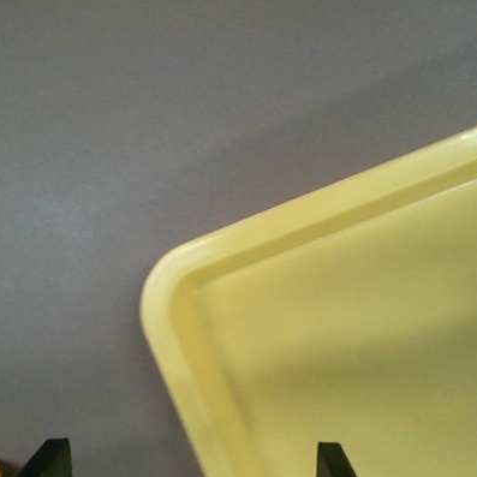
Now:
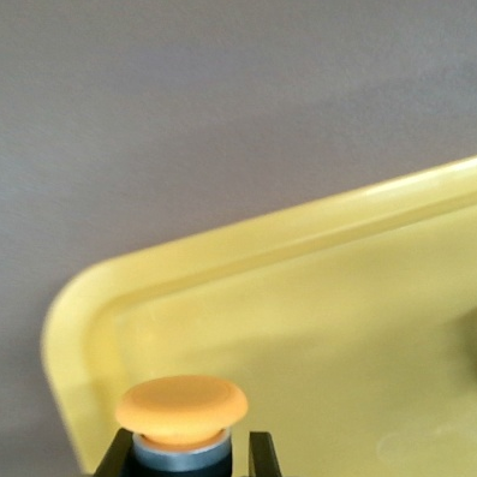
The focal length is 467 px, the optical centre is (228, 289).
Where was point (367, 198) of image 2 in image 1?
[392, 171]
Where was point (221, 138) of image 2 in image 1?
[269, 137]
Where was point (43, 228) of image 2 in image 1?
[137, 226]
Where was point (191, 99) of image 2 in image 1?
[242, 109]
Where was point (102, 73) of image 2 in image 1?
[171, 100]
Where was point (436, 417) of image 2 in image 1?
out of view
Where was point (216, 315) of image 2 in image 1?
[278, 285]
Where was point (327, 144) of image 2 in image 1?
[362, 129]
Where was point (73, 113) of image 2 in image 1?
[152, 135]
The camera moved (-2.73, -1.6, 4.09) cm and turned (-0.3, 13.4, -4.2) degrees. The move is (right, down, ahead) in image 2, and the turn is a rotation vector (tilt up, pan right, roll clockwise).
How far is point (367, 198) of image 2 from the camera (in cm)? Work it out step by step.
Same point in image 1: (392, 171)
Lens distortion: small
With the camera's turn undone = (392, 171) rotated by (0.3, -13.4, 4.2) degrees = (285, 183)
Parallax in x = 285 - 367 = -82 px
Pixels from centre = 285 - 228 = 57 px
Depth = (focal length * move right - pixels from centre * move ahead) / parallax = (467 * (-2.73) - 57 * 4.09) / (-82) = (-1274.91 - 233.13) / (-82) = -1508.04 / (-82) = 18.4 cm
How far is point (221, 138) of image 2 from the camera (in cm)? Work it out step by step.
Same point in image 1: (269, 137)
Lens distortion: small
With the camera's turn undone = (269, 137) rotated by (0.3, -13.4, 4.2) degrees = (171, 133)
Parallax in x = 171 - 221 = -50 px
Pixels from centre = 171 - 228 = -57 px
Depth = (focal length * move right - pixels from centre * move ahead) / parallax = (467 * (-2.73) - (-57) * 4.09) / (-50) = (-1274.91 - (-233.13)) / (-50) = -1041.78 / (-50) = 20.8 cm
